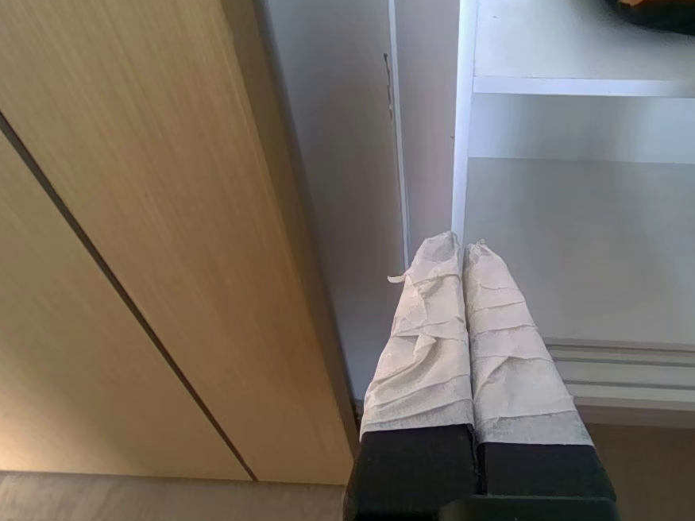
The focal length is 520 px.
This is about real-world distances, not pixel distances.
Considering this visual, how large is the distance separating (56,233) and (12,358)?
180mm

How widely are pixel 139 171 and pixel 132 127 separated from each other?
2.9 centimetres

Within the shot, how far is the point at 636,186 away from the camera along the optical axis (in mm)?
937

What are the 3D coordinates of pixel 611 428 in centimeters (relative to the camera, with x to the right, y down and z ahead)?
(44.4, 28.2, 80.5)

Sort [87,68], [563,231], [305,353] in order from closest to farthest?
[87,68]
[305,353]
[563,231]

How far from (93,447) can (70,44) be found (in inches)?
19.52

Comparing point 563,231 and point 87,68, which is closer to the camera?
point 87,68

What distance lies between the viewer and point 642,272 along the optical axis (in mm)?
861

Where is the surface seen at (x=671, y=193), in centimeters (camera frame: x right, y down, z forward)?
(61.7, -12.9, 91.4)

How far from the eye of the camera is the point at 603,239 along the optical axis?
909 millimetres

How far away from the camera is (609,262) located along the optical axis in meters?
0.885

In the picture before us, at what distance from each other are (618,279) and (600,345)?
0.133 m

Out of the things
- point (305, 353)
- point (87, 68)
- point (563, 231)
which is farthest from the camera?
point (563, 231)

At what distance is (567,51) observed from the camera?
1.695ft

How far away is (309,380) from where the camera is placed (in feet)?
1.516

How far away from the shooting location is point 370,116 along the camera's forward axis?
39.5 cm

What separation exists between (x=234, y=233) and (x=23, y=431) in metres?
0.424

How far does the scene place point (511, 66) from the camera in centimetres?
50.7

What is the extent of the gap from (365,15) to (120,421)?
17.74 inches

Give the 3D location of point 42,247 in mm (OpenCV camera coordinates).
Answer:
(-192, -8, 350)

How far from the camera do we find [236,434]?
1.801ft

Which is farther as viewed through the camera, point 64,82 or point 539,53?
point 539,53

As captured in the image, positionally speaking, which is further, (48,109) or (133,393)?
(133,393)
